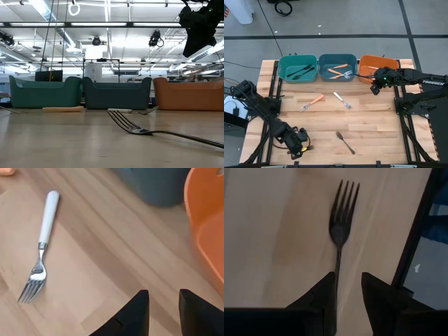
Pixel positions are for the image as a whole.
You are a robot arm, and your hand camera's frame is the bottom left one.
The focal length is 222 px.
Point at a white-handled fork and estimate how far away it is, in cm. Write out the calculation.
Position in the image: (41, 247)
Edge pixels: (28, 302), (58, 192)
Size in the image = √((58 − 28)² + (302 − 192)²) = 114 px
Physical size ≈ 16.5 cm
Depth = focal length × physical size ÷ size in the image = 222 × 16.5 ÷ 114 = 32.1 cm
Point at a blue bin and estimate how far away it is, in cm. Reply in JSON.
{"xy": [161, 183], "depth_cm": 24.5}
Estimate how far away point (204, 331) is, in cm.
7.5
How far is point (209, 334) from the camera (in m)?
0.072
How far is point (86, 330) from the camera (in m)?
0.279
